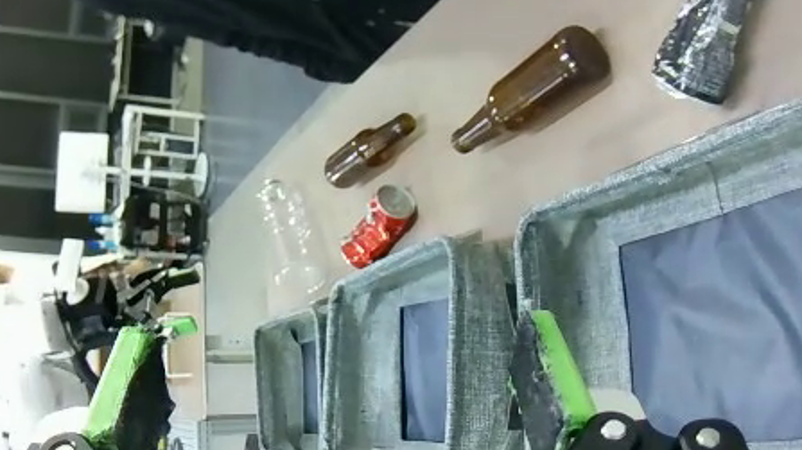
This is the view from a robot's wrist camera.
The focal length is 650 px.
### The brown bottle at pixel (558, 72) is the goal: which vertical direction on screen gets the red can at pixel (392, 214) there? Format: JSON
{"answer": "up"}

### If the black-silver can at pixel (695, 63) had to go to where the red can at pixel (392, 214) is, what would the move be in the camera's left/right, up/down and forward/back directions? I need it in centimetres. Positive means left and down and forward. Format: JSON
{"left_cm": 15.9, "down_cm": 11.6, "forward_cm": 40.5}

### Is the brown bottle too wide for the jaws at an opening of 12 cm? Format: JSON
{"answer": false}

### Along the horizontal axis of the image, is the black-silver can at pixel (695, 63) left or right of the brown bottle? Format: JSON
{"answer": "right"}

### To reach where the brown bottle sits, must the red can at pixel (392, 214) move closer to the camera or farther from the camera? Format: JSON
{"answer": "closer"}

